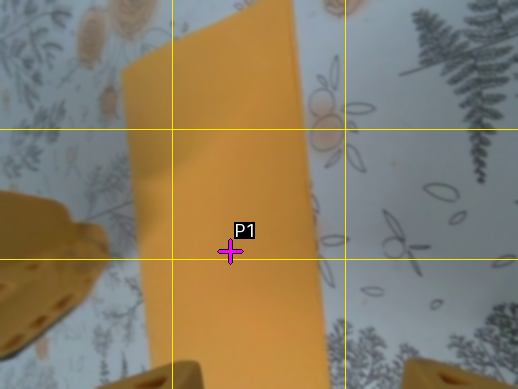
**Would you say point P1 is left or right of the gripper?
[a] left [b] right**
a

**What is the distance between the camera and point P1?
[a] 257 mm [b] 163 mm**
b

